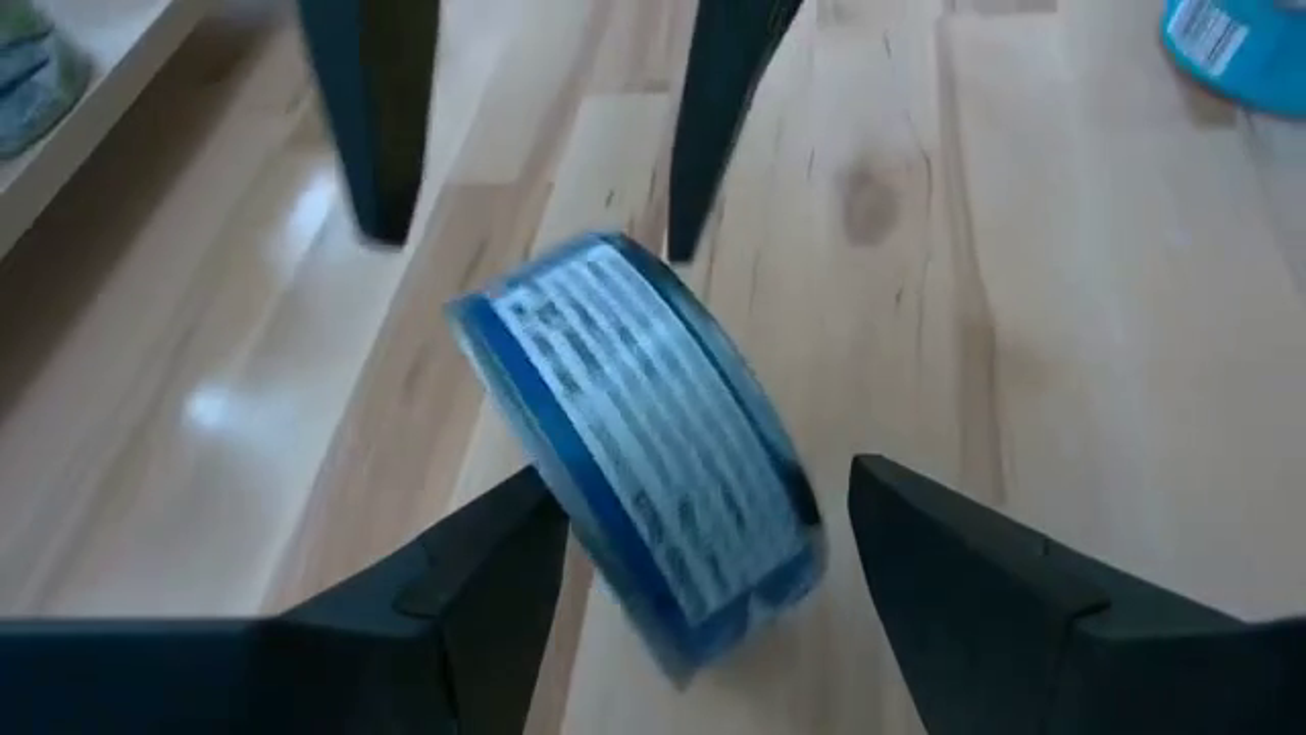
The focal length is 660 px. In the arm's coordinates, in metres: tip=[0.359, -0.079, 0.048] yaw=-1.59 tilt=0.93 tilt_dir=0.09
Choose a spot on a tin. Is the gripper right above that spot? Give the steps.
Tin: at (635, 460)
Going straight down, the gripper lands at: (718, 489)
Offset right in the picture ≈ -0.010 m
Offset up in the picture ≈ -0.005 m, ignoring height (the point only appears above the landing spot because of the viewpoint)
Picture right, in the arm's axes = (cos(yaw), sin(yaw)) = (cos(-1.59), sin(-1.59)) = (-0.019, -1.000)
Picture up, in the arm's axes = (-sin(yaw), cos(yaw)) = (1.000, -0.019)
Move = offset right * picture right + offset up * picture up = -0.010 * (-0.019, -1.000) + (-0.005) * (1.000, -0.019) = (-0.005, 0.010) m
Goal = tip + move = (0.359, -0.079) + (-0.005, 0.010) = (0.354, -0.069) m
Distance to move = sqrt((-0.005)^2 + 0.010^2) = 0.011 m
Lined up (within 0.02 m)? 0.011 < 0.02, so yes
